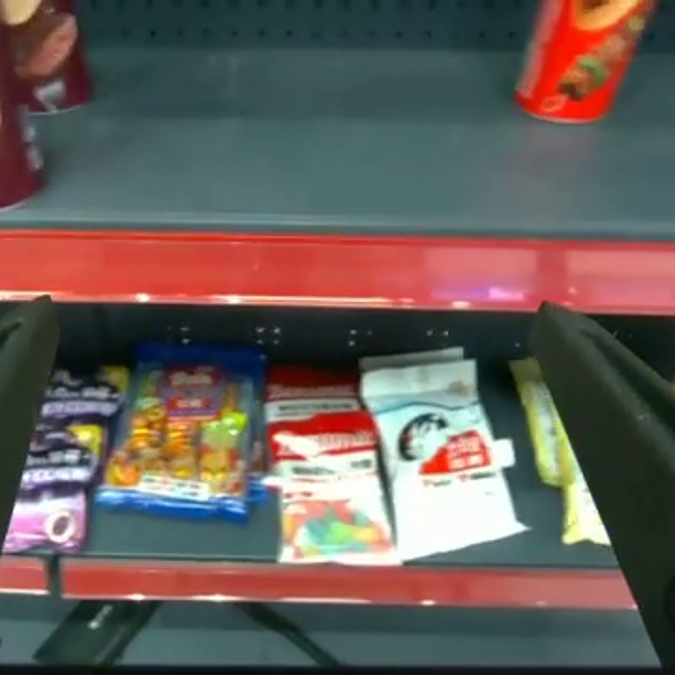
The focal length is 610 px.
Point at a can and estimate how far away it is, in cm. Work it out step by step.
Location: (587, 30)
Opposite edges: (531, 41), (625, 67)
Apparent size = √((625 − 531)² + (67 − 41)²) = 98 px
True size ≈ 6.6 cm
Depth = focal length × true size ÷ apparent size = 610 × 6.6 ÷ 98 = 41.1 cm
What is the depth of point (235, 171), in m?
0.390
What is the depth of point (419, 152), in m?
0.409
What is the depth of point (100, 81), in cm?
50.0
